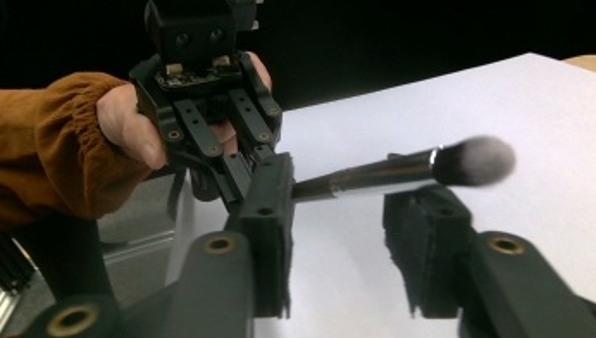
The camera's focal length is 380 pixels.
Where along the depth axis is the spot at [97, 111], counting from the camera? Answer in m.

approx. 0.282 m

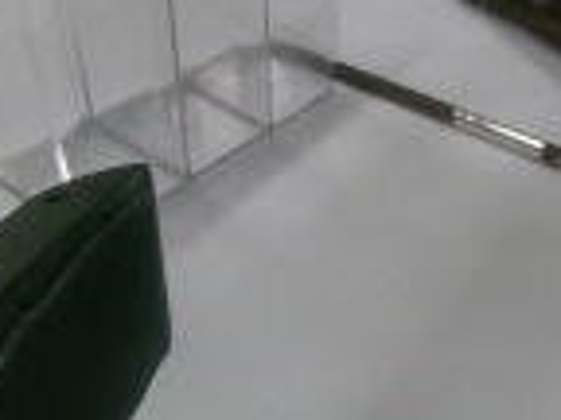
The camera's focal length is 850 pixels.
Where along the depth axis is the spot at [298, 149], counting from the camera? Answer in m.

approx. 0.333 m

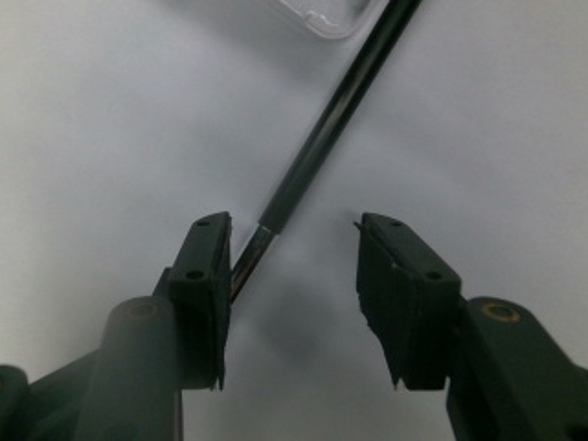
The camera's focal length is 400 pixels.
Where along the depth axis is the spot at [0, 269], counting from the camera? Answer in m.

approx. 0.122 m

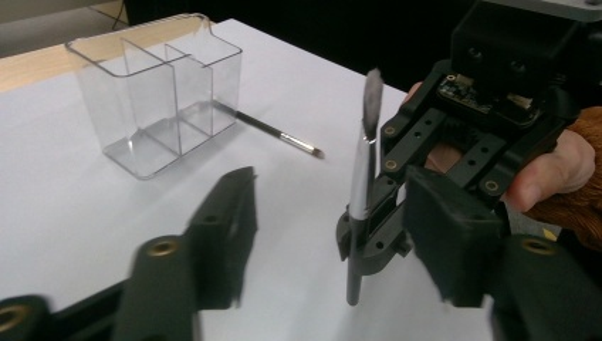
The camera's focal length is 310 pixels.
Where along the depth axis is the organizer at [154, 93], counting from the camera? Answer in m.

approx. 0.226 m

